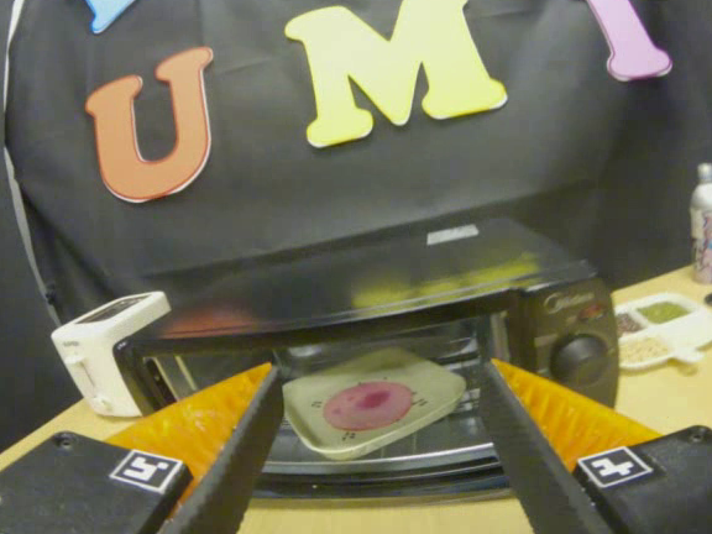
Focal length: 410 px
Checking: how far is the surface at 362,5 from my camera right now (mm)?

547 mm.

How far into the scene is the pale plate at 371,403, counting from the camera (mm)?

346 mm.

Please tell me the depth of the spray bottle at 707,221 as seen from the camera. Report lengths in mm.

397 mm.

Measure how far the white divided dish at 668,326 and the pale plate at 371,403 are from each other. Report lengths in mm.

376 mm.

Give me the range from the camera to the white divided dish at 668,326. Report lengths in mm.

379 mm.

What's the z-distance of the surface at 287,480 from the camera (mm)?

293 mm.

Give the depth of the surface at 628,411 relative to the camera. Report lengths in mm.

297 mm.

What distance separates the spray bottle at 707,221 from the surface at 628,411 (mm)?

344 mm.

